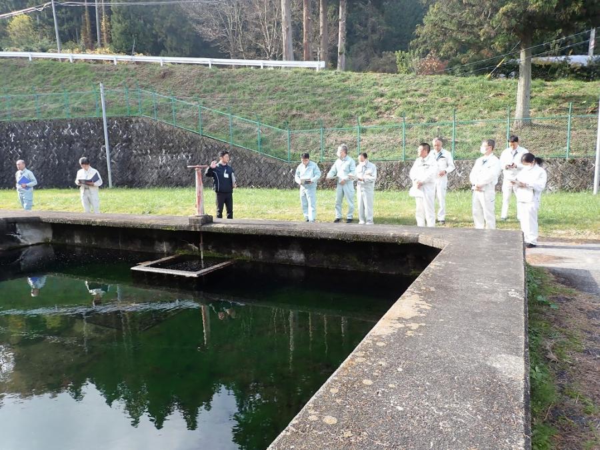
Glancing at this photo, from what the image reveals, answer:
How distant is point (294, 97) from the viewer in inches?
1007

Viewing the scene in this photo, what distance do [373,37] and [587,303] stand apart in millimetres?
39757

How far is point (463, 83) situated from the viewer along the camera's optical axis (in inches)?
989

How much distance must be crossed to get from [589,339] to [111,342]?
4.58 meters

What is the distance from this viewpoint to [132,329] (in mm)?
5590

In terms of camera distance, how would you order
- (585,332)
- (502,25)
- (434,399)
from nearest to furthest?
(434,399) → (585,332) → (502,25)

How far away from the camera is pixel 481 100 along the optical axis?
75.5 ft

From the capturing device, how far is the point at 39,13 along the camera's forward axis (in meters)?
43.3

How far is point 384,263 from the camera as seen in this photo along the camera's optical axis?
6664 mm

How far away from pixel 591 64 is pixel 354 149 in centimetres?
1614

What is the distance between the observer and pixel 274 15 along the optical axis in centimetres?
3831

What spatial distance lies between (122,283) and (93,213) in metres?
1.94

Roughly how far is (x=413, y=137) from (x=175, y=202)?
10529mm

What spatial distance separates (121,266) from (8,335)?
282cm

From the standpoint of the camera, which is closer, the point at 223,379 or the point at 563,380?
the point at 563,380

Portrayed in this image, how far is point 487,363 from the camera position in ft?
7.81

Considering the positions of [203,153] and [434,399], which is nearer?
[434,399]

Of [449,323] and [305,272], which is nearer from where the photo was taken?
[449,323]

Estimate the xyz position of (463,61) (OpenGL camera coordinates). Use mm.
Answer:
(9388, 9446, -27875)

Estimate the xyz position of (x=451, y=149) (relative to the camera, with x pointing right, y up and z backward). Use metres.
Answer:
(5.70, 2.87, -18.28)

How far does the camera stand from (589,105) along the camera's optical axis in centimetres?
2055

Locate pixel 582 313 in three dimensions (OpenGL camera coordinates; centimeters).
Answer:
(265, -83, -454)

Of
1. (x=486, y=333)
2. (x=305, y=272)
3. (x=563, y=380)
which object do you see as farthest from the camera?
(x=305, y=272)
